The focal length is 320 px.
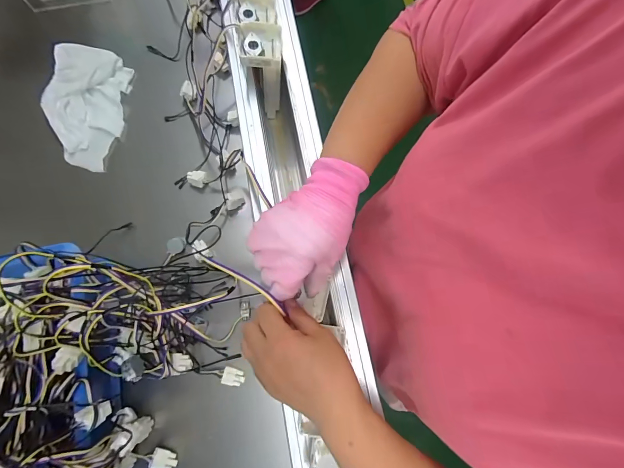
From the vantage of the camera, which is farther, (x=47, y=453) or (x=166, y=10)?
(x=166, y=10)

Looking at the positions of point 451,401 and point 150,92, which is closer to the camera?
point 451,401

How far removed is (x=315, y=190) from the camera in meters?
0.30

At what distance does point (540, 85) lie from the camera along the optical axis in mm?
181

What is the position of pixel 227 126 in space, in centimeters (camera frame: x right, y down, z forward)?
(-15.2, -19.4, 58.1)

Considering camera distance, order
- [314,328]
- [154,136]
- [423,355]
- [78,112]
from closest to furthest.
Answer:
[423,355] < [314,328] < [78,112] < [154,136]

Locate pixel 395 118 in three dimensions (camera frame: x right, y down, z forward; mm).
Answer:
(81, -113, 315)

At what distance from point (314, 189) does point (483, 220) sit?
146mm

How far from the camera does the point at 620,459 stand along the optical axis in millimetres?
143

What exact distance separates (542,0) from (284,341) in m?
0.28

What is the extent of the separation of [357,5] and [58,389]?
2.10 metres

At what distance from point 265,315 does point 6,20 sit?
190.8 cm

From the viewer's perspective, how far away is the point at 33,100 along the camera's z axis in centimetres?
165.7

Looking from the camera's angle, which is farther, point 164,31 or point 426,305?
point 164,31

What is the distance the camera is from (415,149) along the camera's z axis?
0.27 metres

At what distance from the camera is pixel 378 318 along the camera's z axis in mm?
333

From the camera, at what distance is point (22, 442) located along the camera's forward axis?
0.30 meters

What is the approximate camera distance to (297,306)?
315 millimetres

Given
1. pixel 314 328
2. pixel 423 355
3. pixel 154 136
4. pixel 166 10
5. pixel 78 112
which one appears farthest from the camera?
pixel 166 10

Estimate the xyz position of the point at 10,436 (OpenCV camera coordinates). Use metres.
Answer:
(-0.283, 0.191, 0.305)

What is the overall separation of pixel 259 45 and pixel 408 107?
22.9 centimetres

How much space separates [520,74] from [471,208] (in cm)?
8.3

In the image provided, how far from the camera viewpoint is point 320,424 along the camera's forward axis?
0.865 feet
